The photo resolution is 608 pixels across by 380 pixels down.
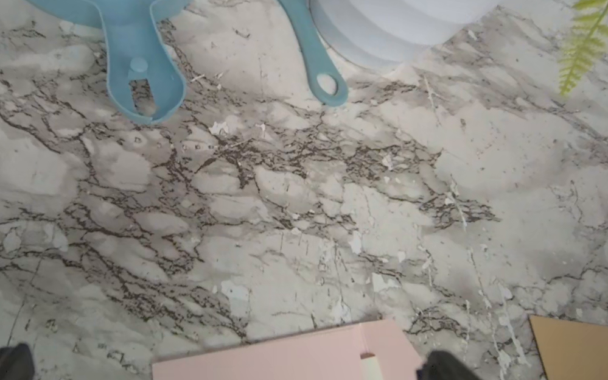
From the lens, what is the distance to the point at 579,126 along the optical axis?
1.432 ft

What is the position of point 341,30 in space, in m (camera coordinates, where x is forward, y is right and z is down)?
(0.286, 0.025, -0.104)

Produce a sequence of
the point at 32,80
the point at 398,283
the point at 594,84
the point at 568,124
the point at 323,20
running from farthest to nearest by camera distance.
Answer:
the point at 594,84 > the point at 568,124 > the point at 323,20 > the point at 398,283 > the point at 32,80

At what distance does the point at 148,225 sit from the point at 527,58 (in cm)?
41.2

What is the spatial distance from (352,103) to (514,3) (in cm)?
29.9

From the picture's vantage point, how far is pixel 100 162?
19.3 centimetres

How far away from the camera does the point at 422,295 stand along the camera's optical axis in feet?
0.873

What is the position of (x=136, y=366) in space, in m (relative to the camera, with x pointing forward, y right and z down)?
(0.173, -0.072, 0.070)

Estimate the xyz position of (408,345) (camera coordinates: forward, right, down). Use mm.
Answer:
(245, 51, 75)

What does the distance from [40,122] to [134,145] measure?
49 millimetres

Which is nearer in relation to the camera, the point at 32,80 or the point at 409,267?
the point at 32,80

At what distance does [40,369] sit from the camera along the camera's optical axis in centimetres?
15.4

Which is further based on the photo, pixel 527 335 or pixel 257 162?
pixel 527 335

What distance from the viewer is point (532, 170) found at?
0.371m

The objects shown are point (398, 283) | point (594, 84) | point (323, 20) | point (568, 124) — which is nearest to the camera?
point (398, 283)

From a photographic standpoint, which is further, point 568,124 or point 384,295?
point 568,124

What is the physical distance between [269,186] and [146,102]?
84 millimetres

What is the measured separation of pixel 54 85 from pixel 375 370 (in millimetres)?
215

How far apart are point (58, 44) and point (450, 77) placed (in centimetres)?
30.7

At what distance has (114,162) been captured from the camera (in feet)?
0.647

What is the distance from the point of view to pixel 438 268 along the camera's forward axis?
0.919 feet

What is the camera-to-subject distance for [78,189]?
7.21 inches

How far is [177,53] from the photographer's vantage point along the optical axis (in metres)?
0.241
